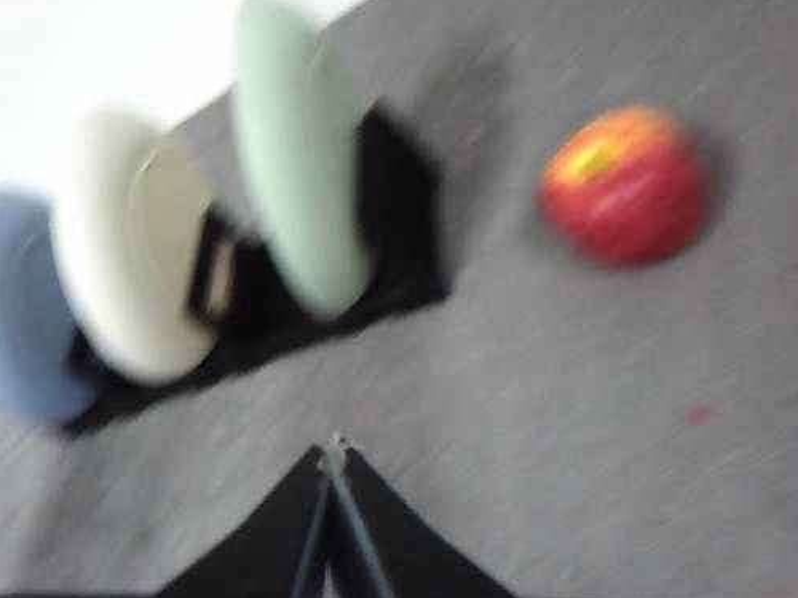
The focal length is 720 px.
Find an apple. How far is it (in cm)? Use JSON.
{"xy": [623, 192], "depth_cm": 33.5}
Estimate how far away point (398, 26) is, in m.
0.662
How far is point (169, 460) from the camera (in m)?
0.553
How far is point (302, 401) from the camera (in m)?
0.492
